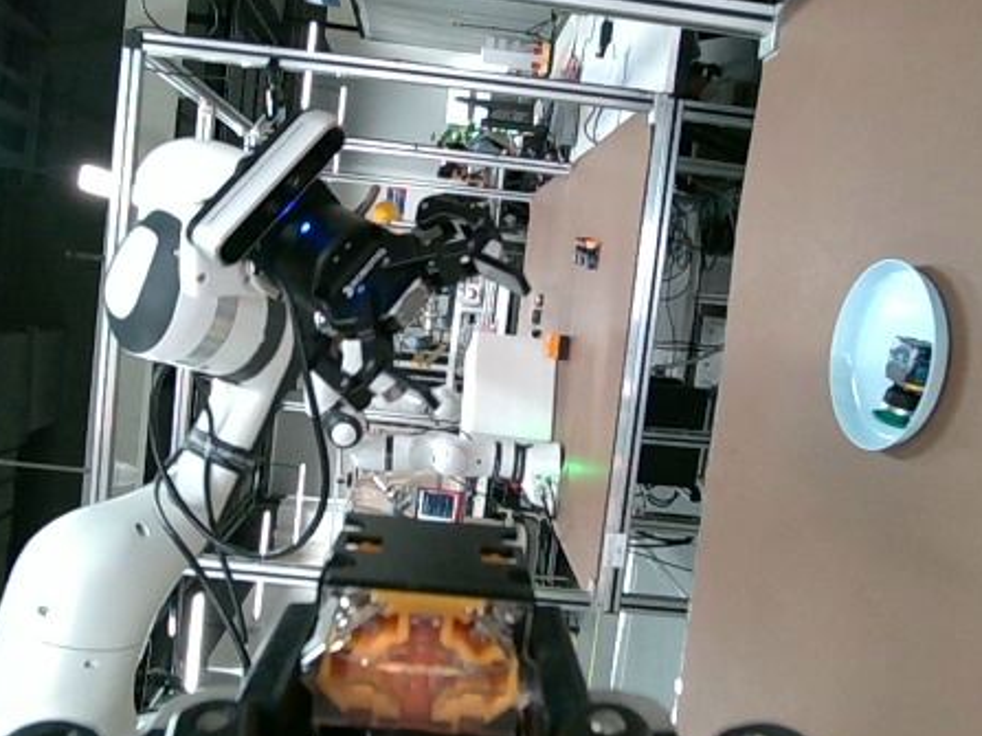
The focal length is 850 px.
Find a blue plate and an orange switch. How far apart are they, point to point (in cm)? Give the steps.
Blue plate: pixel (871, 365), depth ≈ 85.2 cm
Orange switch: pixel (425, 662), depth ≈ 13.1 cm
Gap in the image plane ≈ 39.7 cm
Depth gap = 85.2 - 13.1 = 72.1 cm
Distance = sqrt(gap in the image plane^2 + depth gap^2) = sqrt(39.7^2 + 72.1^2) = 82.3 cm
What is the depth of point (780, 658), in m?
0.997
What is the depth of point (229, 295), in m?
0.510
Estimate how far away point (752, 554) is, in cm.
111.3
